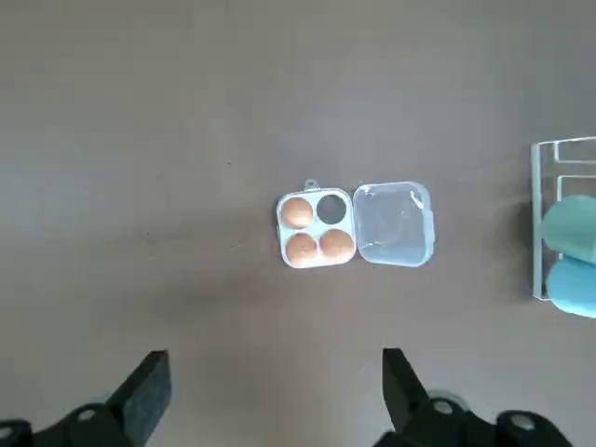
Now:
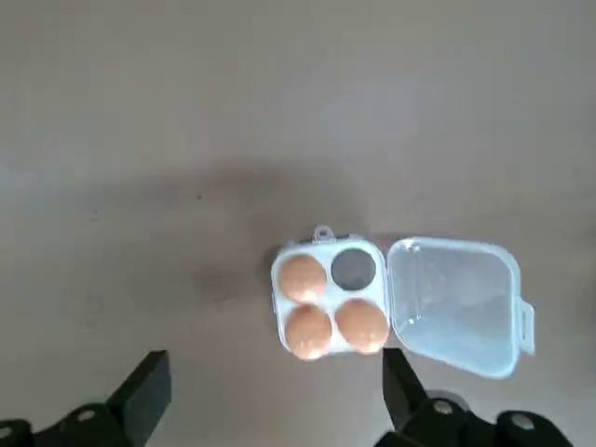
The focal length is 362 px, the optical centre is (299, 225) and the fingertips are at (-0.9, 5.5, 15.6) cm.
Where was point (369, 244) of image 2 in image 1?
[342, 191]
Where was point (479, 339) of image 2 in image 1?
[407, 245]
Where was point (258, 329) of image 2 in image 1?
[267, 256]
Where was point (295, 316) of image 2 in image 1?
[292, 239]
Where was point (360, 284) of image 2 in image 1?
[336, 219]
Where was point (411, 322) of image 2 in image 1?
[370, 244]
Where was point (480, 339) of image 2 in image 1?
[408, 245]
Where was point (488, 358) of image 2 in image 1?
[412, 255]
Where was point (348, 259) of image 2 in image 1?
[328, 202]
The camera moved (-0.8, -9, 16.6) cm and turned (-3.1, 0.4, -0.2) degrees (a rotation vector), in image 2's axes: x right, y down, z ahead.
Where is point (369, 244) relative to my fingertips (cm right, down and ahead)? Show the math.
In image 1: (342, 191)
Lens distortion: small
Without the rotation = (342, 191) rotated by (3.1, -0.4, 0.2) degrees = (340, 171)
Shift in y = 171 − 244 = -73 px
Pixels from centre = 171 − 225 = -54 px
Depth = (focal length × move down − pixels from centre × move ahead) ÷ shift = (362 × (-9) − (-54) × 16.6) ÷ (-73) = (-3258 − (-896.4)) ÷ (-73) = -2361.6 ÷ (-73) = 32.4 cm
Right of the camera = (x − centre x) × depth ÷ focal length = (369 − 299) × 32.4 ÷ 362 = 6.3 cm
Down from the camera = (y − centre y) × depth ÷ focal length = (244 − 225) × 32.4 ÷ 362 = 1.7 cm
From the fingertips = (right, down, depth) − fingertips = (6.3, 1.7, 32.4) − (-0.9, 5.5, 15.6) = (7.2, -3.8, 16.8) cm
Between the fingers? no
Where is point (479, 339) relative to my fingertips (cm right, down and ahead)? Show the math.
In image 1: (407, 245)
Lens distortion: small
Without the rotation = (407, 245) rotated by (3.1, -0.4, 0.2) degrees = (404, 226)
Shift in y = 226 − 339 = -113 px
Pixels from centre = 226 − 225 = 1 px
Depth = (focal length × move down − pixels from centre × move ahead) ÷ shift = (362 × (-9) − 1 × 16.6) ÷ (-113) = (-3258 − 16.6) ÷ (-113) = -3274.6 ÷ (-113) = 29.0 cm
Right of the camera ≈ 14.6 cm
Down from the camera ≈ 9.3 cm
From the fingertips = (right, down, depth) − fingertips = (14.6, 9.3, 29.0) − (-0.9, 5.5, 15.6) = (15.5, 3.8, 13.4) cm
Between the fingers? no
